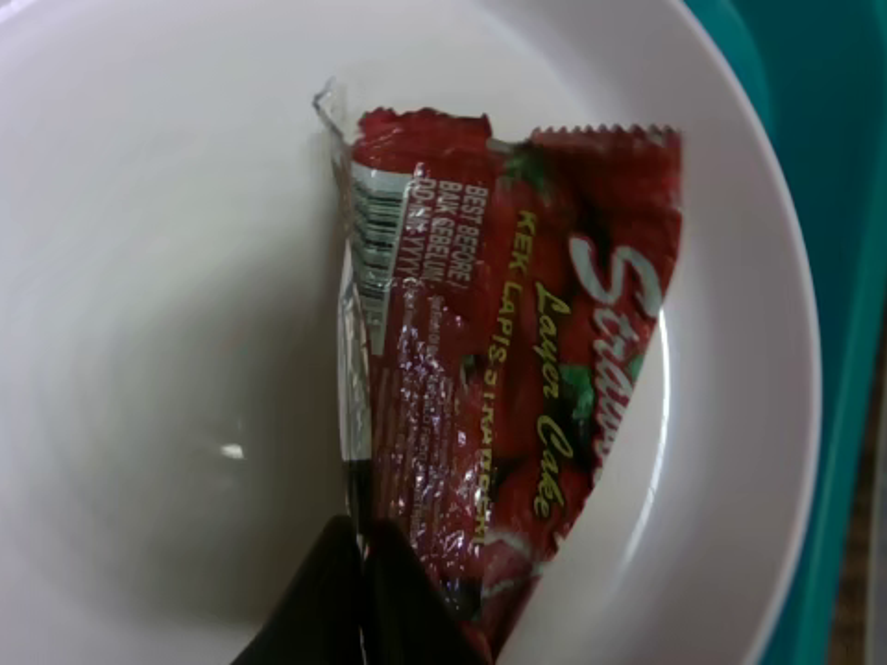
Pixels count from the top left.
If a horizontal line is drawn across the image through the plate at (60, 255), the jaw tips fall below it.
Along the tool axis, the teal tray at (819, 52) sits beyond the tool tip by 2.2 inches.
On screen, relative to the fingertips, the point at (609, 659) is lower.
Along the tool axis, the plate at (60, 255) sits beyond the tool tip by 1.4 inches.
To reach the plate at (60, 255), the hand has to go left.
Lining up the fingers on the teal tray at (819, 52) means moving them 3.5 inches to the right and 2.8 inches up.
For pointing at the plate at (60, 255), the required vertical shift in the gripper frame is up.
